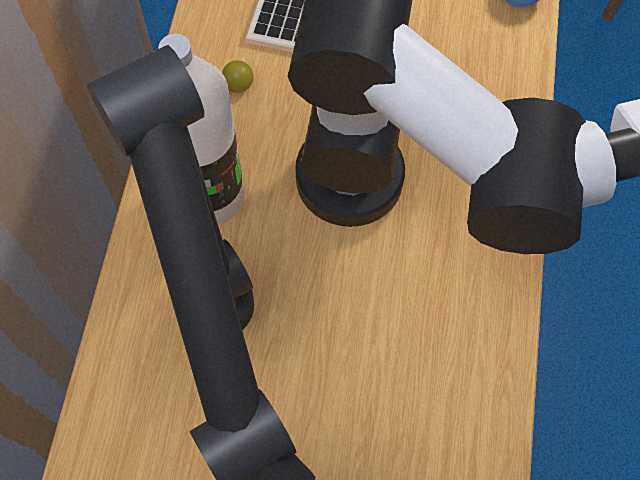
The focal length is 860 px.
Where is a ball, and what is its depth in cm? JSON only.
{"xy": [238, 76], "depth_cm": 111.9}
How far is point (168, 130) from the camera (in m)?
0.662
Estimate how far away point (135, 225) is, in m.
1.075
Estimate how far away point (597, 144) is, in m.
0.793
